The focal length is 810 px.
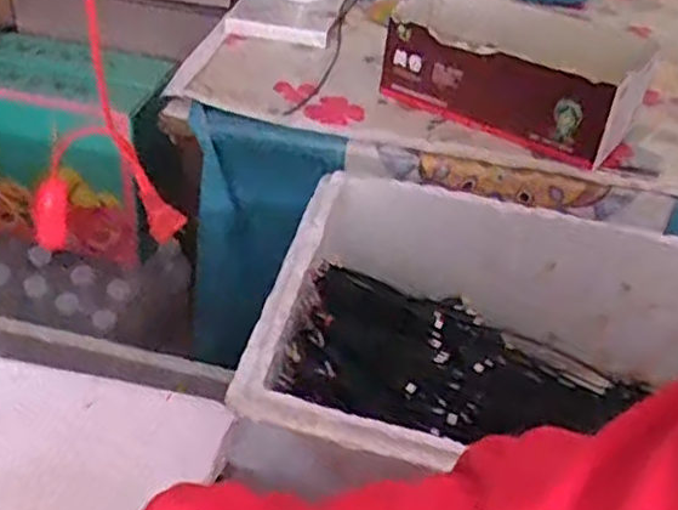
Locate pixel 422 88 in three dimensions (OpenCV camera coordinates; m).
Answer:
(0.088, -0.177, 0.866)

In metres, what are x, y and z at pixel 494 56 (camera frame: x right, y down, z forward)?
(0.151, -0.193, 0.799)

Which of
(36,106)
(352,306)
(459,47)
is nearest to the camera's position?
(352,306)

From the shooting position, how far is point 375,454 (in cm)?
57.8

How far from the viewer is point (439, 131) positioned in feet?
2.80

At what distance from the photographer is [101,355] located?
97.5cm

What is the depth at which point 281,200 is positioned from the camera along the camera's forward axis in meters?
0.88

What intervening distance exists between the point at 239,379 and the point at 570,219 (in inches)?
15.34

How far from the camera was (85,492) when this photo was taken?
20.25 inches

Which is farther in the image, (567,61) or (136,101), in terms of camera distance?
(136,101)

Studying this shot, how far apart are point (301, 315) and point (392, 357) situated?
0.09 metres

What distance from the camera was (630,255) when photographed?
83.1 cm

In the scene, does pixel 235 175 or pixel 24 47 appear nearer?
pixel 235 175

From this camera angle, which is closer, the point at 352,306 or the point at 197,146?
the point at 352,306

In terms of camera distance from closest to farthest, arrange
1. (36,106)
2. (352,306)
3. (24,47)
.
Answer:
(352,306), (36,106), (24,47)

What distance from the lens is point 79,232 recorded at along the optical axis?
1082 millimetres

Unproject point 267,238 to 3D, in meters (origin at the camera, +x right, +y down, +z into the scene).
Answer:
(-0.080, -0.018, 0.909)

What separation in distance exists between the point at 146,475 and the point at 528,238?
482 millimetres

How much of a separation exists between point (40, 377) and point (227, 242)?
1.223 ft

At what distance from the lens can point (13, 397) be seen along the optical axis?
55.4cm

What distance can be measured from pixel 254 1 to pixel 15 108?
32.1 centimetres

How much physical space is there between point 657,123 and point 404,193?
0.30 metres

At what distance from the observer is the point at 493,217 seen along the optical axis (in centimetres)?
83.7
